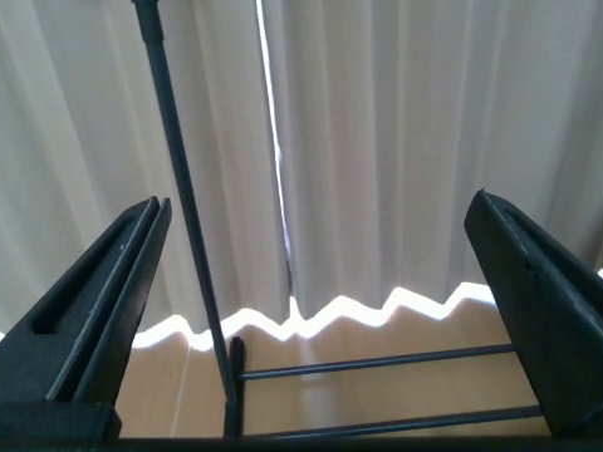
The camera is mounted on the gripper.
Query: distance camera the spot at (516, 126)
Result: About 873 mm from the camera.
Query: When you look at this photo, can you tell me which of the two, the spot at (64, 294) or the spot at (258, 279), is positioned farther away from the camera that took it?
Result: Farther: the spot at (258, 279)
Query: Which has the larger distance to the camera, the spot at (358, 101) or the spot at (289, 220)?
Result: The spot at (289, 220) lies farther out.
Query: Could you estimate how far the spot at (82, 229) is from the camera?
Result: 962 mm.
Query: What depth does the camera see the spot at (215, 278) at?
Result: That's 1014 mm.
